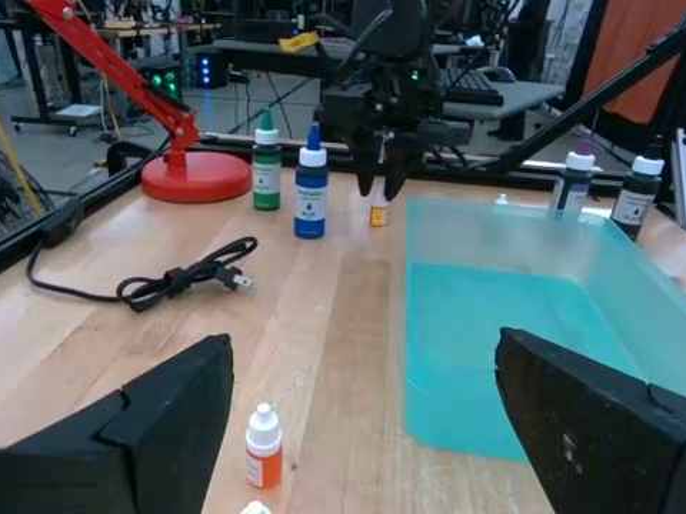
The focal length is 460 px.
Input: Distance of the tiny bottle seen at [265, 433] from the gripper fingertips?
Output: 153 mm, roughly.
